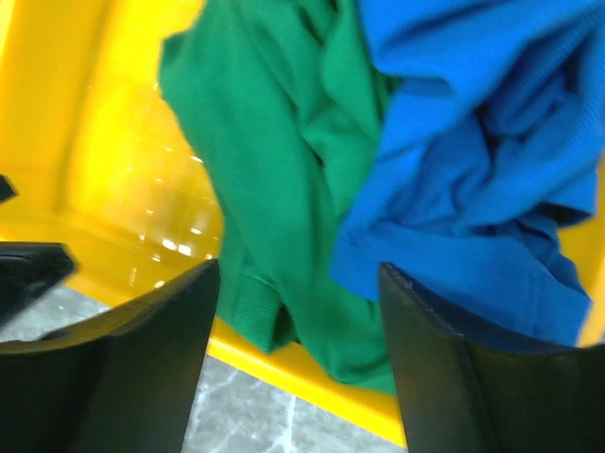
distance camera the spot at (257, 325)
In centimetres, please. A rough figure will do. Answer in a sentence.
The z-distance from the camera to the spot at (257, 325) is 19 centimeters.
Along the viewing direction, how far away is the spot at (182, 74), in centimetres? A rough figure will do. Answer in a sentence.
The camera is separated from the spot at (182, 74) by 20 centimeters.
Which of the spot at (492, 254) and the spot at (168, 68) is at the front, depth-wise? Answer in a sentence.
Depth-wise, of the spot at (492, 254) and the spot at (168, 68), the nearer is the spot at (492, 254).
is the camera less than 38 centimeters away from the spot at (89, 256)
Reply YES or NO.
YES.
